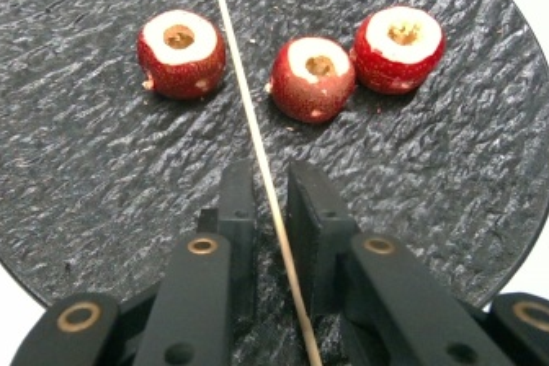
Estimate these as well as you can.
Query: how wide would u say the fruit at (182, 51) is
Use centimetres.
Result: 2.9cm
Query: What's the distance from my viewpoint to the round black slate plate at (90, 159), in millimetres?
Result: 117mm
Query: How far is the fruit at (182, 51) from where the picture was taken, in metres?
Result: 0.118m
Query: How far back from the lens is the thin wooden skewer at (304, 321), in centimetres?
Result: 8.2cm
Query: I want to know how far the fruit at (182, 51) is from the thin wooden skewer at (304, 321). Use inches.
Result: 3.5in
